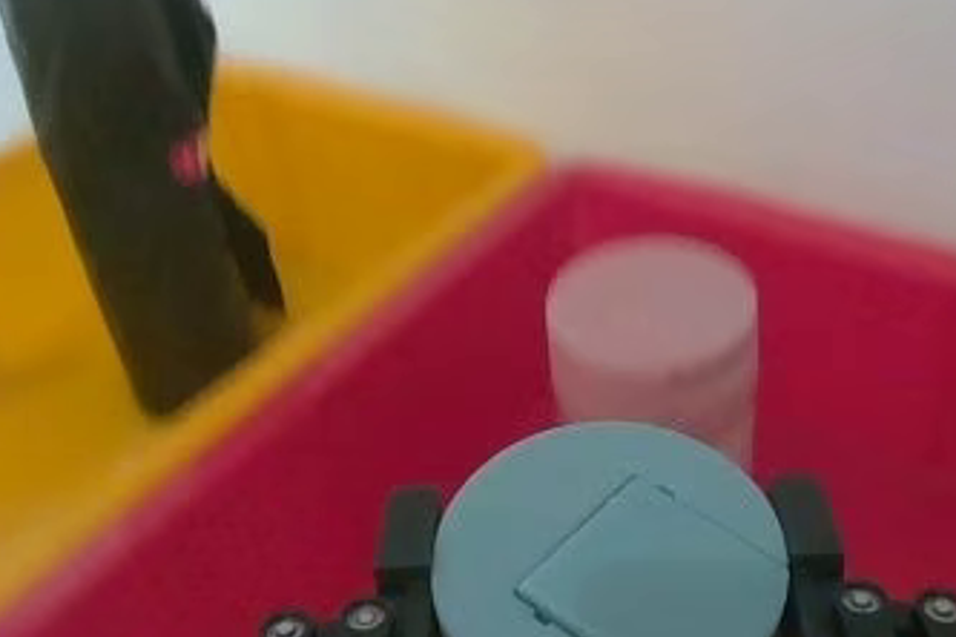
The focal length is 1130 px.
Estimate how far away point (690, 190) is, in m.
0.33
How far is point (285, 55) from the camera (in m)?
0.55
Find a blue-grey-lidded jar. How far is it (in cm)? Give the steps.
Location: (610, 558)
Endpoints: (434, 601), (784, 578)
Apparent size = √((784 - 434)² + (601 - 578)²) = 351 px
Physical size ≈ 4.7 cm
Distance from the camera = focal length · physical size / apparent size = 1130 · 4.7 / 351 = 15.1 cm
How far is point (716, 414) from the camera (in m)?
0.26
